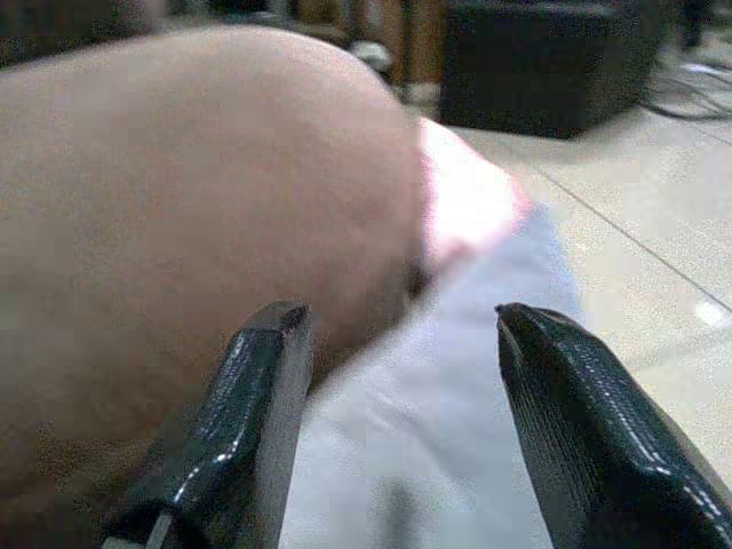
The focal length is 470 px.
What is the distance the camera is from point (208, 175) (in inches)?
10.40

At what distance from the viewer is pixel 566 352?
74 millimetres

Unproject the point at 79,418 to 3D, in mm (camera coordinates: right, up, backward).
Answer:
(-121, -59, -193)

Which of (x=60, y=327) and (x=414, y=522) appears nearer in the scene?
(x=414, y=522)

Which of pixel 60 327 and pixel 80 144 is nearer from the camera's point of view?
pixel 60 327

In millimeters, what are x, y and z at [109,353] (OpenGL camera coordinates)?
(-112, -34, -199)

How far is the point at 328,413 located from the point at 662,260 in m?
0.840

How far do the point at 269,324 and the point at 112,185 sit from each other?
0.215m

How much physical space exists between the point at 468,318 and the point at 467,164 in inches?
8.98

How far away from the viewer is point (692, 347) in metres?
0.680

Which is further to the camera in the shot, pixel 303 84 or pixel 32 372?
pixel 303 84

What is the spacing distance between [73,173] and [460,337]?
8.78 inches

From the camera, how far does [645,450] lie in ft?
0.189

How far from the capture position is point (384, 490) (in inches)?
6.12

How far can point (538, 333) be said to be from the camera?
83 mm

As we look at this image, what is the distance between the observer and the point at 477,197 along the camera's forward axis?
0.355m

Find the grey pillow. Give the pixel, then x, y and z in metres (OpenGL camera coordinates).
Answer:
(458, 390), at (0.034, -0.046, -0.186)

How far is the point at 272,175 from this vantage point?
27.7 centimetres
